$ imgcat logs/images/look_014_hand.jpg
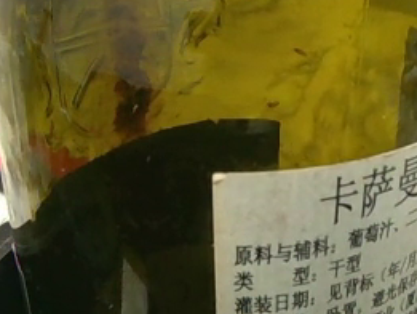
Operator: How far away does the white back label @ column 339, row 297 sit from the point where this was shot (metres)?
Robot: about 0.077 m
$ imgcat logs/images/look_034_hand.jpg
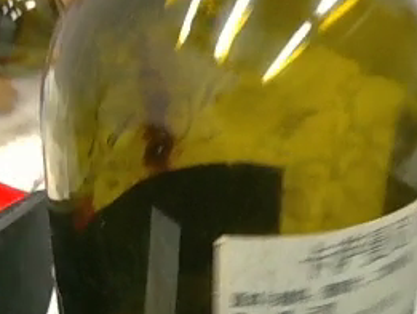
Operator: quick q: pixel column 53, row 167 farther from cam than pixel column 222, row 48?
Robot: yes
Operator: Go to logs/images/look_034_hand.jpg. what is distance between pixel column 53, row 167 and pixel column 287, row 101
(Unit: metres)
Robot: about 0.043 m
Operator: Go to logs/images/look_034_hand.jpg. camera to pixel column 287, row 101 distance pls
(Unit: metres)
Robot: about 0.084 m
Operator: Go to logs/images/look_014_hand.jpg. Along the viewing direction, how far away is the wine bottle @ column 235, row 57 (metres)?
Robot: about 0.066 m
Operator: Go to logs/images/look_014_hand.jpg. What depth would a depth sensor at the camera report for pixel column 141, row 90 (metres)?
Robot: about 0.068 m
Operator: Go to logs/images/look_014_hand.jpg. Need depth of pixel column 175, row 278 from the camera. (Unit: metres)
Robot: about 0.075 m
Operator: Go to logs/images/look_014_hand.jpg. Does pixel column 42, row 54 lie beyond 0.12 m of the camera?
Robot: no
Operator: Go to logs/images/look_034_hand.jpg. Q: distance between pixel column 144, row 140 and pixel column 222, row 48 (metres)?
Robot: about 0.017 m
